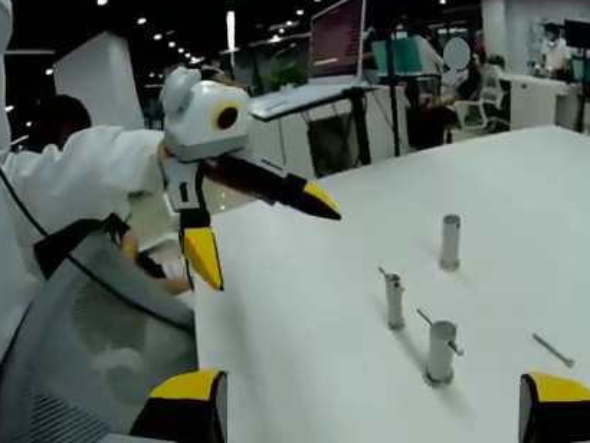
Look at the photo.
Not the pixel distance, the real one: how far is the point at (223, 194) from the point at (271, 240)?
~105.0 inches
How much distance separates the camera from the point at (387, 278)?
I'd say 9.7 inches.
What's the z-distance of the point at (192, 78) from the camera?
About 9.6 inches from the camera.
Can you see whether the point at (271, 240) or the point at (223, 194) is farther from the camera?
The point at (223, 194) is more distant.
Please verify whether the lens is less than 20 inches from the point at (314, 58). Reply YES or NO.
NO
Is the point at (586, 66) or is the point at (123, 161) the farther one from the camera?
It would be the point at (586, 66).
